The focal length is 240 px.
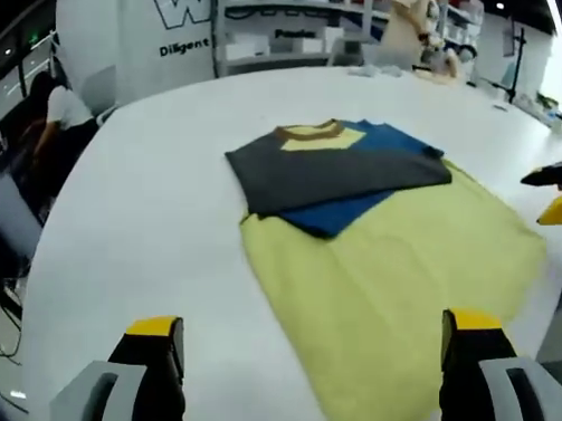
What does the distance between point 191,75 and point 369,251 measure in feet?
8.557

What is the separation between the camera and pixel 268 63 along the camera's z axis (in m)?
2.202

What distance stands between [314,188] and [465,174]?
10.37 inches

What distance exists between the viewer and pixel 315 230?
23.3 cm

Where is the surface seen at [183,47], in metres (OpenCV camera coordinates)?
(-1.063, -1.651, 1.877)

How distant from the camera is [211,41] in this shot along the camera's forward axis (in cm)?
196.1

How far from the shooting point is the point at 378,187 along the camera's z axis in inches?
10.85

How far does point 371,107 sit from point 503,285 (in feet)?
1.646

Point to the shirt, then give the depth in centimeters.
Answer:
(378, 264), 20.1 centimeters

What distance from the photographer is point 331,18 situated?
7.245 feet

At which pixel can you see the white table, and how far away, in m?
(149, 230), 0.251 m

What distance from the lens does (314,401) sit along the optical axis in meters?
0.122

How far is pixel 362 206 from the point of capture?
0.256m

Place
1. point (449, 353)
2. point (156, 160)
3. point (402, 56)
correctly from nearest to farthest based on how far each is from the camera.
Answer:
point (449, 353) → point (156, 160) → point (402, 56)

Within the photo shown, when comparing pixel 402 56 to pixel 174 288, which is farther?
pixel 402 56

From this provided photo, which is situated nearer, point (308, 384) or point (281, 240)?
point (308, 384)

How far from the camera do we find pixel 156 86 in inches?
78.49

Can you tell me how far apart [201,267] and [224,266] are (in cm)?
2.3

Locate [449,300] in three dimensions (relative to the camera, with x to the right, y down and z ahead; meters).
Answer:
(0.148, 0.083, 0.161)
